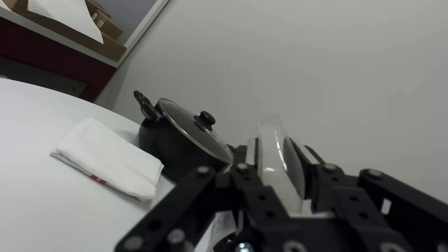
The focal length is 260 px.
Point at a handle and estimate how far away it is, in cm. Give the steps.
Pixel: (151, 114)
Edges: (134, 91), (156, 121)
Size in pixels = sqrt((156 - 134)**2 + (121 - 91)**2) = 37 px
Real size ~ 7.8 cm
Depth = focal length * real size / size in pixels = 260 * 7.8 / 37 = 54.8 cm
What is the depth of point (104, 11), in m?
1.134
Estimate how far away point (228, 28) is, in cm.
103.8
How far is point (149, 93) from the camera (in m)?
1.182
